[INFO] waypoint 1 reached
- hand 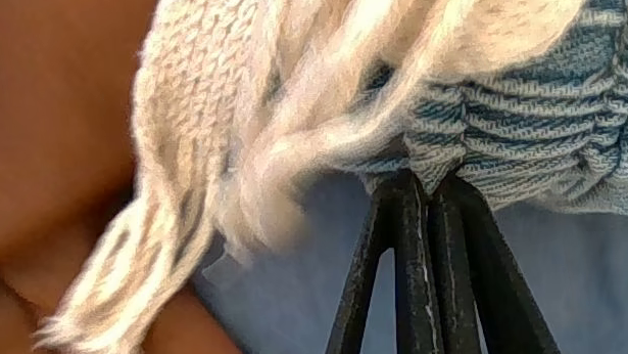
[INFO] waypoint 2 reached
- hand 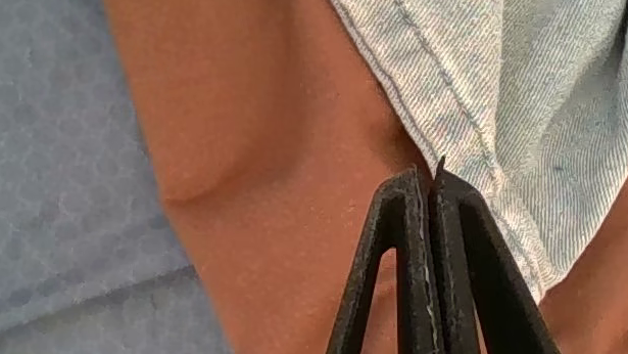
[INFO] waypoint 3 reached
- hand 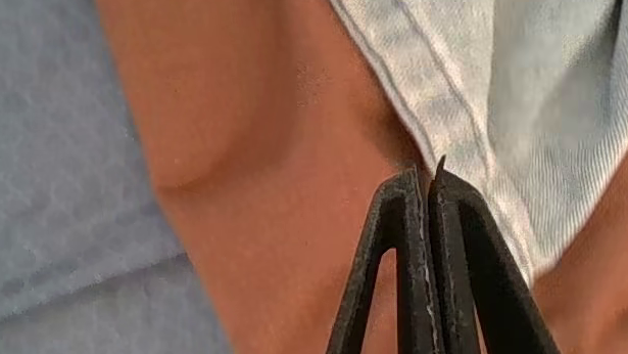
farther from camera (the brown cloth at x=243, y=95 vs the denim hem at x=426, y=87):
brown cloth
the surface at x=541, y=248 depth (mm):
167
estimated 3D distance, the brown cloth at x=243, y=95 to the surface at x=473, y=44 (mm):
71
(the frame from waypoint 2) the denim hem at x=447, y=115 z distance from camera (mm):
169
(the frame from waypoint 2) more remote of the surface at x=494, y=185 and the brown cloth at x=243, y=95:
brown cloth at x=243, y=95
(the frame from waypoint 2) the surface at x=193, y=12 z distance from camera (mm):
207
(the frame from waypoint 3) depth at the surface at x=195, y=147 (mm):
207
